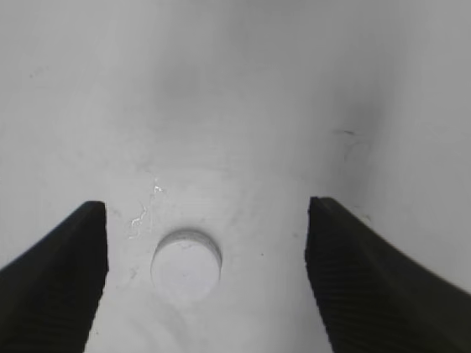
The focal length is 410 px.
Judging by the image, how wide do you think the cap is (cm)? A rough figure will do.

approximately 4 cm

